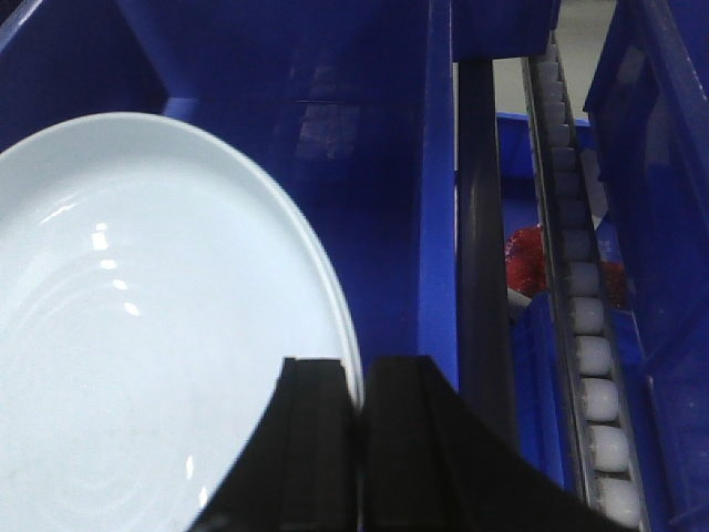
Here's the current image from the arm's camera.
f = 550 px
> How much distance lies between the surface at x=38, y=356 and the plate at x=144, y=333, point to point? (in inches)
It's about 1.6 in.
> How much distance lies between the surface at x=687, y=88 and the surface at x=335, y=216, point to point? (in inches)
It's about 11.4 in.
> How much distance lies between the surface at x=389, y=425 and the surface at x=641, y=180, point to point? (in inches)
It's about 16.5 in.
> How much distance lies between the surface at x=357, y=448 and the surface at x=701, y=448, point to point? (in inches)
It's about 12.9 in.
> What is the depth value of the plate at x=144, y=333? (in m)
Close to 0.175 m.
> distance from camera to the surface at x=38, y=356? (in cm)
It's about 18.3 cm away.
